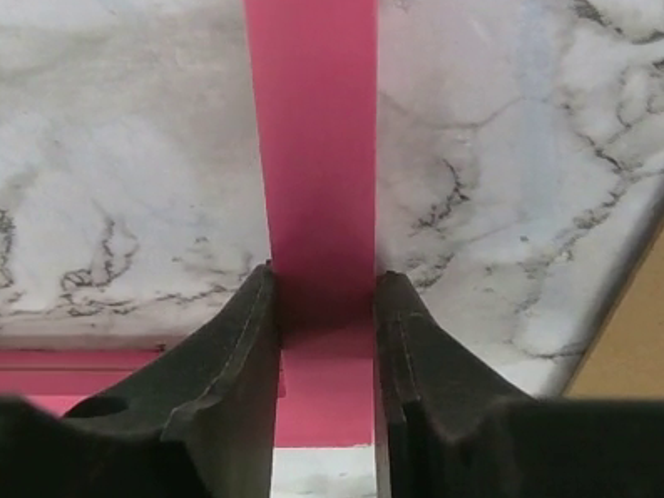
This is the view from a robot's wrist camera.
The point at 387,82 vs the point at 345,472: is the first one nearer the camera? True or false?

true

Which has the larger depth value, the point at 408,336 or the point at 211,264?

Farther: the point at 211,264

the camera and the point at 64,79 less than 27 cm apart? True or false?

true

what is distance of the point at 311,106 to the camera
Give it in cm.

That's 11.0 cm.

